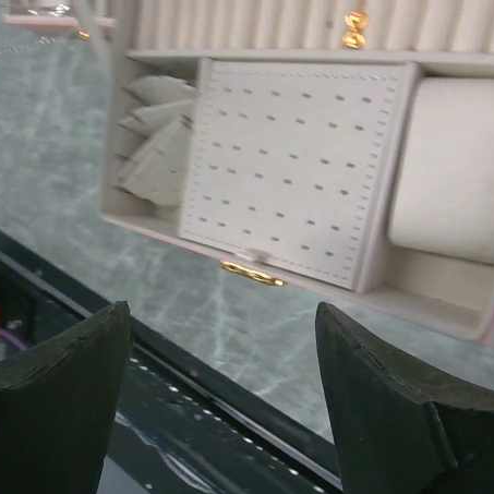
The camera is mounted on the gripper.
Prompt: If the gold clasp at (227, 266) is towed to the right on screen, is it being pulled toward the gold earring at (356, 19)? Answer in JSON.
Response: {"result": "yes"}

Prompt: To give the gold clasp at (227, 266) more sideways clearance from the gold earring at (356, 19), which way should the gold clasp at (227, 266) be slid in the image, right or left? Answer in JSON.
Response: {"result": "left"}

